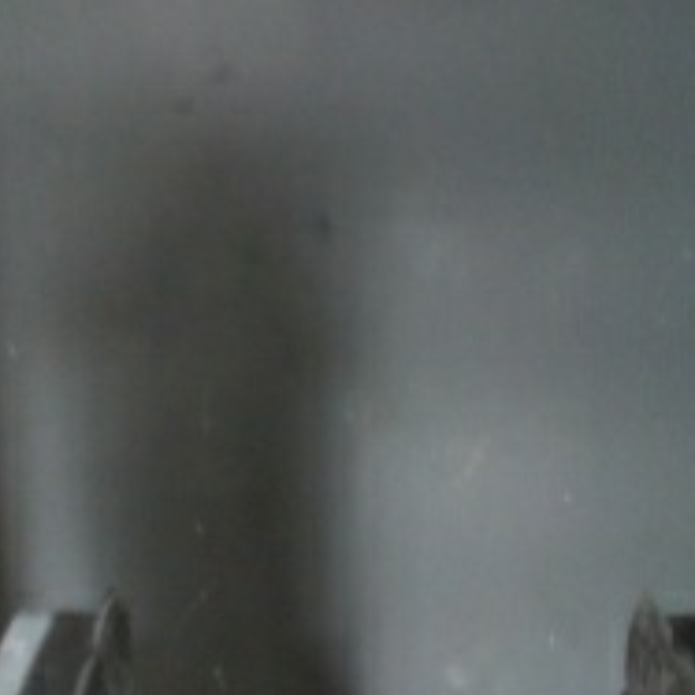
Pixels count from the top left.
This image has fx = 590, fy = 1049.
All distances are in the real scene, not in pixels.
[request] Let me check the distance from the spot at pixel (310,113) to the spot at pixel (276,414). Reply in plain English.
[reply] From the spot at pixel (310,113) to the spot at pixel (276,414) it is 45 millimetres.
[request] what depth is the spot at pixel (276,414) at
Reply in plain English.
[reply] In camera coordinates, the spot at pixel (276,414) has a depth of 153 millimetres.
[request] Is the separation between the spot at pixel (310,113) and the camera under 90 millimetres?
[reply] No
